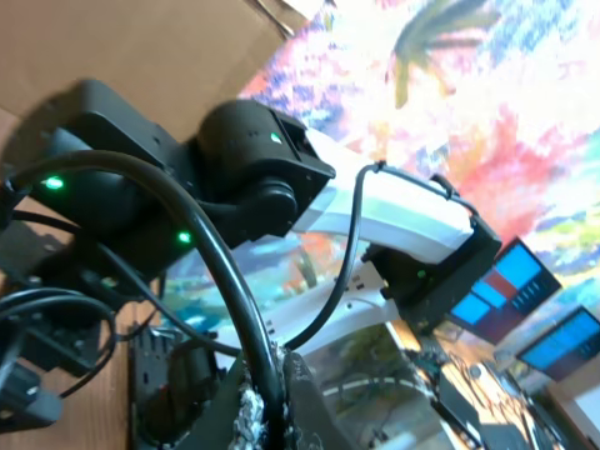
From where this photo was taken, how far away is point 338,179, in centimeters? 27.7cm or so.
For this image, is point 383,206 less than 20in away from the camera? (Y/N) Y
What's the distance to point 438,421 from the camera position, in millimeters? About 1293mm.
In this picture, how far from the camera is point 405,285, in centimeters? Roughly 40.6cm from the viewpoint.
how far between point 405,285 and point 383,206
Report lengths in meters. That's roughly 0.124m.
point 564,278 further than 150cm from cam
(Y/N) Y
